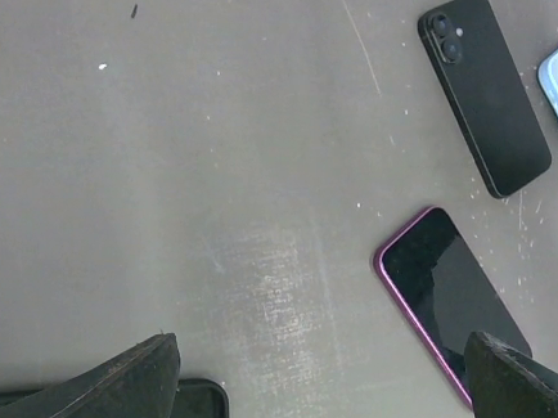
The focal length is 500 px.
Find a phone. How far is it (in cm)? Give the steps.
Position in the image: (459, 32)
Edges: (447, 2), (525, 184)
Size in the image = sqrt((525 - 447)^2 + (184 - 2)^2) = 198 px
Real size ≈ 14.6 cm
Depth = focal length * real size / size in the image = 500 * 14.6 / 198 = 36.9 cm
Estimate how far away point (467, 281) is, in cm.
36.0
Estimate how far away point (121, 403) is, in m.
0.11
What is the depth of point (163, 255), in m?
0.28
